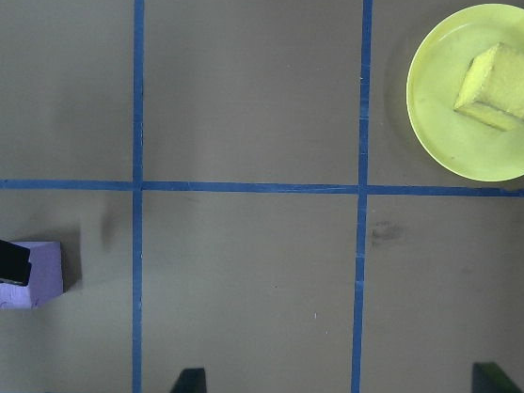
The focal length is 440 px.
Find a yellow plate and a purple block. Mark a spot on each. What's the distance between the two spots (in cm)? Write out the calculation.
Yellow plate: pixel (480, 152), depth: about 47.3 cm
Purple block: pixel (44, 288), depth: about 44.0 cm
Offset across the image: about 47.6 cm
Depth offset = 47.3 - 44.0 = 3.3 cm
Straight-line distance = sqrt(offset across the image^2 + depth offset^2) = sqrt(47.6^2 + 3.3^2) = 47.7 cm
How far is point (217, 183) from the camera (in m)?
0.470
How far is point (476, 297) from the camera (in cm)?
48.9
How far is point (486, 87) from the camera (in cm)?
40.8
